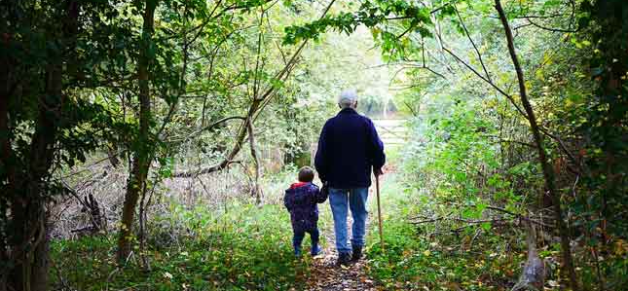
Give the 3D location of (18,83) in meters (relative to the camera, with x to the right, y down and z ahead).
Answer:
(-1.73, -0.37, 2.92)

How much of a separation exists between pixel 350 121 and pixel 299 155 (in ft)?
28.2

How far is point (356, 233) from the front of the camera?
649 cm

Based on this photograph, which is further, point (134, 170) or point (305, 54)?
point (305, 54)

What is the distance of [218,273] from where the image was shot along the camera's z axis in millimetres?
5516

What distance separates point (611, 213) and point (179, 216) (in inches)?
228

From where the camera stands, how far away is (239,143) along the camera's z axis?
9532 millimetres

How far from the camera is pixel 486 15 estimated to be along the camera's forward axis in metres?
5.85

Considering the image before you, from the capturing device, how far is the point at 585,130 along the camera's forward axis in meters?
2.62

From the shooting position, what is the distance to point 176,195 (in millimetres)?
7838

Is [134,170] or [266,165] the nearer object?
[134,170]

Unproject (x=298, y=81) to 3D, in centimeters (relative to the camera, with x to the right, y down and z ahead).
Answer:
(-37, -155, 1188)

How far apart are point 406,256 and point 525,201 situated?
178cm

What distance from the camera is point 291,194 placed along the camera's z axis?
21.6 feet

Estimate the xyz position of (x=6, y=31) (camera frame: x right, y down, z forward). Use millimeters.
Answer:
(-1631, -604, 2644)

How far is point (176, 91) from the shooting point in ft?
14.4

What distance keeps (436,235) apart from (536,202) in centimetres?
157

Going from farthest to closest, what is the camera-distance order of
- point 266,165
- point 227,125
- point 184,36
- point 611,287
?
point 266,165
point 227,125
point 184,36
point 611,287

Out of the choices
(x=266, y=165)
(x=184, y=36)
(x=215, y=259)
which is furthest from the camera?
(x=266, y=165)

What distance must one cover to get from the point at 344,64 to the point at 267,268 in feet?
27.5

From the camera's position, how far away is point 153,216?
23.5 feet

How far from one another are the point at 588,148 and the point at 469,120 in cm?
307

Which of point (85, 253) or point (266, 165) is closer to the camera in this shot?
point (85, 253)
